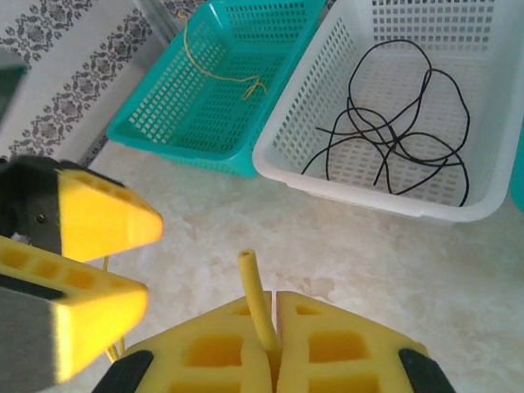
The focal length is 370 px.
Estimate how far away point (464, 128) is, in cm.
47.7
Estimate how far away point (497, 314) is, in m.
0.360
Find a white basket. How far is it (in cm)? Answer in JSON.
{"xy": [476, 26], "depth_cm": 50.9}
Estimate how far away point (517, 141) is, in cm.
34.1
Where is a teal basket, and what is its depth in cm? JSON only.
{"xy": [190, 118], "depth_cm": 68.3}
